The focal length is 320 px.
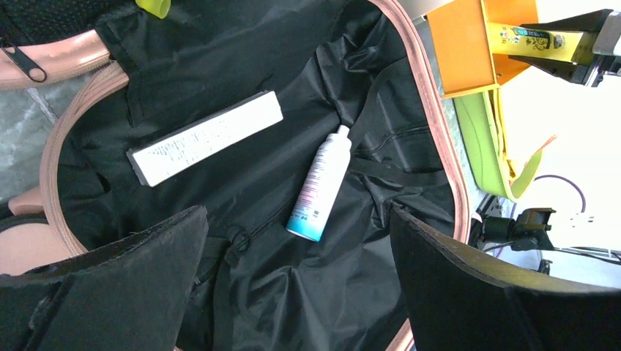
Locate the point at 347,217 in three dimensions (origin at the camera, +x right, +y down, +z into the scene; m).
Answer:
(0.053, 0.057, 0.446)

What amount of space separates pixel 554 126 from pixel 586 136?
0.227ft

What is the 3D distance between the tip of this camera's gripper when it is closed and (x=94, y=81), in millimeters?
151

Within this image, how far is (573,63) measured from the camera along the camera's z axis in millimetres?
404

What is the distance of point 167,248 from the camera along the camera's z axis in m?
0.109

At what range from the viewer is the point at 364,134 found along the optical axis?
1.421 feet

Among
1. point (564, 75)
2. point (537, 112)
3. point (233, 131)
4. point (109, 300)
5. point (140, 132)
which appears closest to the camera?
point (109, 300)

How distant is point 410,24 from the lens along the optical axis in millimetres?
384

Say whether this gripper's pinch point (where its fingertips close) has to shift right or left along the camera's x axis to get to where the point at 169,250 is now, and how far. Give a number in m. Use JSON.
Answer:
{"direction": "left", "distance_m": 0.043}

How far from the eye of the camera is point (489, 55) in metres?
0.398

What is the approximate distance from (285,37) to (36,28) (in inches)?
7.49

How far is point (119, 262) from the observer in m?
0.083

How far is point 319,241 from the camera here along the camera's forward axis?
41.3cm

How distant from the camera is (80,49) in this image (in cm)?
19.8

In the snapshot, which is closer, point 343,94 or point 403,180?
point 343,94

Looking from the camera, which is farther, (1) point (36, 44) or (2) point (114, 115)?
(2) point (114, 115)

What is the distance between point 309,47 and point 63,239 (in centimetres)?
30.1

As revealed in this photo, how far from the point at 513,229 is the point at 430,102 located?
0.455 meters

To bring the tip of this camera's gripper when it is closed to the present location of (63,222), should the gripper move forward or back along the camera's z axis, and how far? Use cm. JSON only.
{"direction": "forward", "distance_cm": 3.2}

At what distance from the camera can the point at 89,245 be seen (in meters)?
0.217

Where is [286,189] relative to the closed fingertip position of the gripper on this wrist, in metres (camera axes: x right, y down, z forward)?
(-0.022, -0.002, 0.243)

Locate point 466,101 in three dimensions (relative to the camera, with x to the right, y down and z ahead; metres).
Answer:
(0.322, -0.157, 0.646)

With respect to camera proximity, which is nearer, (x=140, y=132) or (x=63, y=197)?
(x=63, y=197)

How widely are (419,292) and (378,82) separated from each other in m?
0.365

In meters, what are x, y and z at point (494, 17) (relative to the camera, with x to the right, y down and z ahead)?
(0.327, -0.283, 0.553)

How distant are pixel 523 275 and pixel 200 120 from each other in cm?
30.9

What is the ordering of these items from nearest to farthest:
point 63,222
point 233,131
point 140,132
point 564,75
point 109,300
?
point 109,300 → point 63,222 → point 140,132 → point 233,131 → point 564,75
